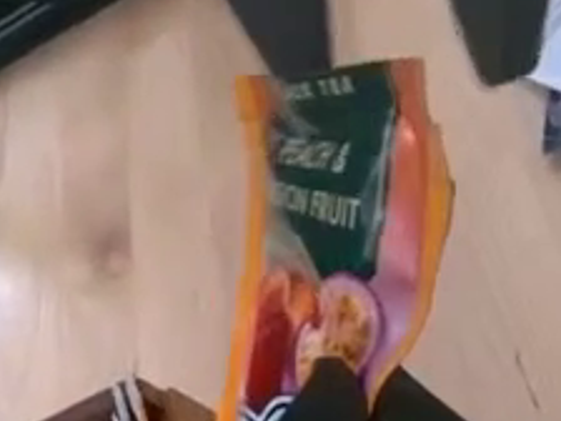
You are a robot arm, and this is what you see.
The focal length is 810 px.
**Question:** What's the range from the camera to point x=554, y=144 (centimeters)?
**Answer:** About 31.5 centimeters.

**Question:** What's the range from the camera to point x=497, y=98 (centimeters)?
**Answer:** About 34.7 centimeters.

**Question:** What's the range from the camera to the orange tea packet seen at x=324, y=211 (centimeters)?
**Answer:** About 11.3 centimeters.

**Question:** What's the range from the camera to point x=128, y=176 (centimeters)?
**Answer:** About 44.1 centimeters.

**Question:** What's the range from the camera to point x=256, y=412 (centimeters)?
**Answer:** About 11.6 centimeters.

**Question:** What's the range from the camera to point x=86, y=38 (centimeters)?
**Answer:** About 53.7 centimeters.

